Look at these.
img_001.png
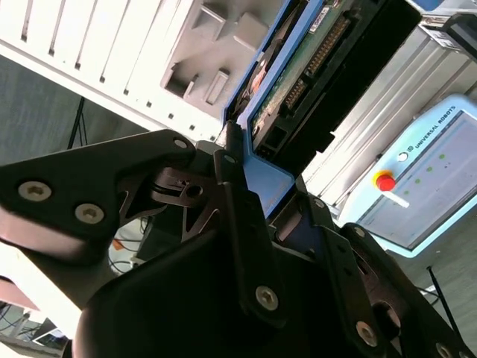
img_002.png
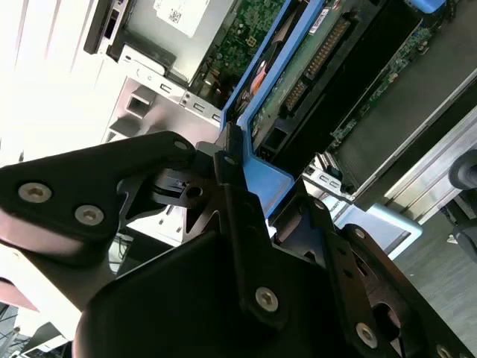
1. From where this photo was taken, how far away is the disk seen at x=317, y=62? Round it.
About 12 centimeters.
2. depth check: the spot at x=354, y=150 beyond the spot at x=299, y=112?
Yes.
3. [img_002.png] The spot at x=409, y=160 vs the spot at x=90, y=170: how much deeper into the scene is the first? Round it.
About 25 centimeters.
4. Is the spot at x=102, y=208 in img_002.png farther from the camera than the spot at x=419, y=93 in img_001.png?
No.
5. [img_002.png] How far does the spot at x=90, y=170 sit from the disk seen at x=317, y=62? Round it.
About 10 centimeters.
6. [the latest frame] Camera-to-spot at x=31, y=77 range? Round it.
About 46 centimeters.
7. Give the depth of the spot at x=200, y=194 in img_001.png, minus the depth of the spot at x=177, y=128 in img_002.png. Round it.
-38 centimeters.
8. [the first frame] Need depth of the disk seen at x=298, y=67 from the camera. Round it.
About 13 centimeters.
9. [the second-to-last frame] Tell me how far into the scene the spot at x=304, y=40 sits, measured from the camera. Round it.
About 14 centimeters.
